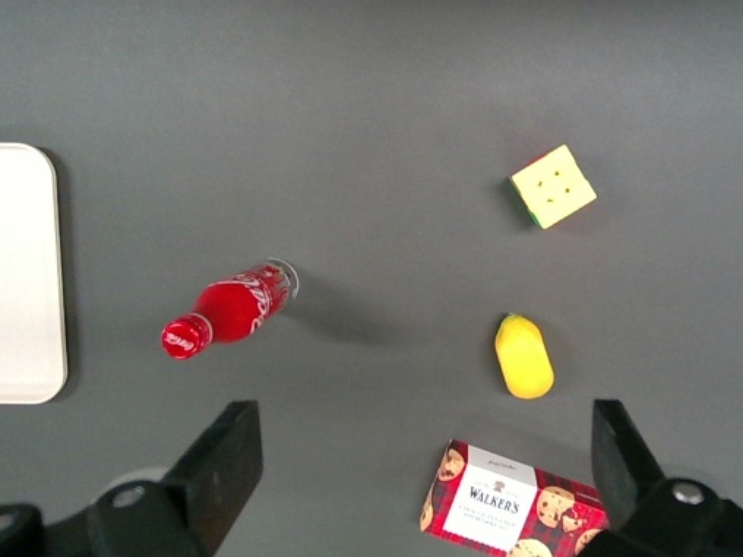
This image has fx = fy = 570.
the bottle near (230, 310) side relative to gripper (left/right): left
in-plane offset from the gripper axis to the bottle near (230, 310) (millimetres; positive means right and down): -169, 57
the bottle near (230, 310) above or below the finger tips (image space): above
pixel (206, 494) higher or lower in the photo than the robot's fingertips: lower
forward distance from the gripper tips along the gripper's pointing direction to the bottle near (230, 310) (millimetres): 280
